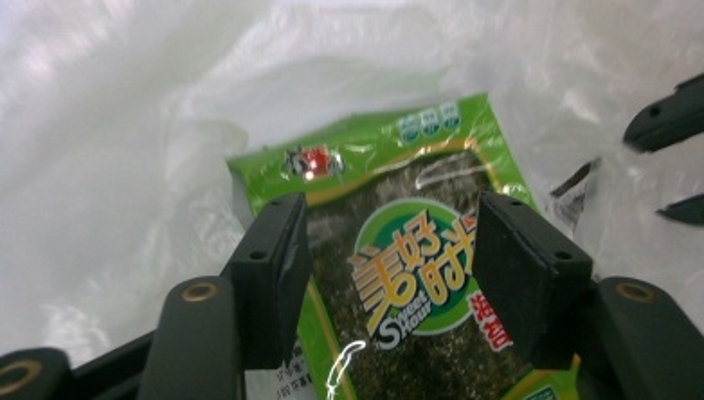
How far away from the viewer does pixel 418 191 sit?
0.152m

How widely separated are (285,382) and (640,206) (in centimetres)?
17.8

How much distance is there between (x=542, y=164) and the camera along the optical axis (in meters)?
0.182

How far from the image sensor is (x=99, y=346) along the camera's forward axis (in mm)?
135

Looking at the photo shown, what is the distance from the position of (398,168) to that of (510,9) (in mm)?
135

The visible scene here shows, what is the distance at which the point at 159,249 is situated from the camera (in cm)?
14.8

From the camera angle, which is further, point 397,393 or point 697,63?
point 697,63

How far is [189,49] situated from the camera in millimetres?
180

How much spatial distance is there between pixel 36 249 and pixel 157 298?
0.161ft

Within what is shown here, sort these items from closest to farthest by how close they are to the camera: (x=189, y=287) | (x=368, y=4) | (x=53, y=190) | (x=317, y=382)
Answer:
(x=189, y=287), (x=317, y=382), (x=53, y=190), (x=368, y=4)

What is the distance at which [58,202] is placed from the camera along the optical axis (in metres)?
0.150

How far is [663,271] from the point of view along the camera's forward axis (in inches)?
6.96

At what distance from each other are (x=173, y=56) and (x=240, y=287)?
0.480 feet

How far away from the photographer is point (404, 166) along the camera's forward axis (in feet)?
0.502

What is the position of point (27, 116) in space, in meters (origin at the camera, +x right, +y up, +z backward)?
(-0.135, 0.035, -0.162)

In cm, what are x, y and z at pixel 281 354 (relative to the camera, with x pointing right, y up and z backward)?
(-1.4, -3.0, -7.5)

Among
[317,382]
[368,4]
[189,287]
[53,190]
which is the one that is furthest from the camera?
[368,4]

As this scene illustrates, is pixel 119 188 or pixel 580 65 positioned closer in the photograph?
pixel 119 188

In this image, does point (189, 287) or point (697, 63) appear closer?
point (189, 287)

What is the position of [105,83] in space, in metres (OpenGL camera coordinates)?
(-0.107, 0.051, -0.169)

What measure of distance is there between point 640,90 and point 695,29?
73 millimetres

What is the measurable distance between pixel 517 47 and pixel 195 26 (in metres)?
0.164

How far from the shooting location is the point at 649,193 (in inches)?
7.34
